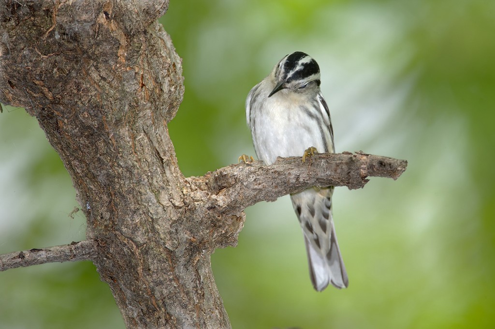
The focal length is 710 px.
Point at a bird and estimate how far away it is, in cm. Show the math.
Location: (299, 135)
Edge pixels: (279, 61), (328, 283)
Span in pixels = sqrt((328 - 279)**2 + (283 - 61)**2) = 227 px
Actual span ~ 12.0 cm
Depth = focal length * actual span / span in pixels = 710 * 12.0 / 227 = 37.5 cm
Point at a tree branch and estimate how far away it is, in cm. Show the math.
Location: (274, 186)
Edge pixels: (195, 205), (403, 160)
Span in pixels = sqrt((403 - 195)**2 + (205 - 160)**2) = 213 px
Actual span ~ 8.6 cm
Depth = focal length * actual span / span in pixels = 710 * 8.6 / 213 = 28.7 cm
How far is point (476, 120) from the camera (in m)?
0.377
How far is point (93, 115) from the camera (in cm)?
27.2
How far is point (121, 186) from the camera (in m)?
0.279
